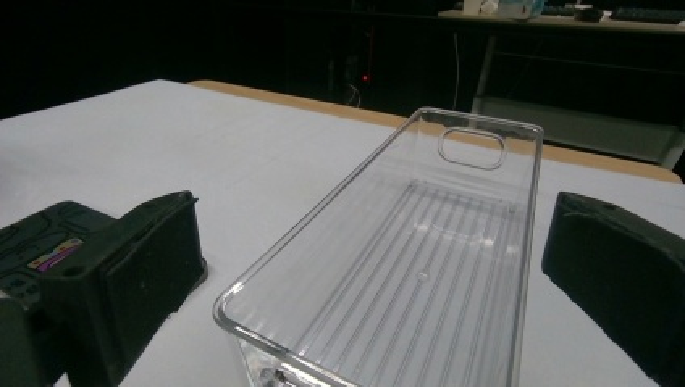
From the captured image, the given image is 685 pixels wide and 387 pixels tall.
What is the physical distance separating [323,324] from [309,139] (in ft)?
0.892

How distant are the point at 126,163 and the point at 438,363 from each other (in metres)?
0.359

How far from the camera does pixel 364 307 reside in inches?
8.46

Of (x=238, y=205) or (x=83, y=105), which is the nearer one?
(x=238, y=205)

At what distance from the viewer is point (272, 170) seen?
1.194 ft

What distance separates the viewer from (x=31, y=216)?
0.887 ft

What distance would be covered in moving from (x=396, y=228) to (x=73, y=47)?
127.4 centimetres

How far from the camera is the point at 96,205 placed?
30.5cm

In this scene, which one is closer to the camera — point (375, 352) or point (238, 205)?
point (375, 352)

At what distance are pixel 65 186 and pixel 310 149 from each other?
9.62 inches

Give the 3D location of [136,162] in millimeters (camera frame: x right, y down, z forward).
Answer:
(-219, -35, 375)

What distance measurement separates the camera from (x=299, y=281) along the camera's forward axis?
0.612 feet

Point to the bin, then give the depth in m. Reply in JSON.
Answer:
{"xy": [404, 266], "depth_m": 0.246}

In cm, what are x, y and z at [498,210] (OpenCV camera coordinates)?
(13.7, 1.4, 30.4)

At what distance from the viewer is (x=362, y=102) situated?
82.47 inches

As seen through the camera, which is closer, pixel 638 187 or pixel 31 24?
pixel 638 187

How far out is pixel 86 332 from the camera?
57mm

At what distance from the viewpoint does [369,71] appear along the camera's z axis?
2063 millimetres
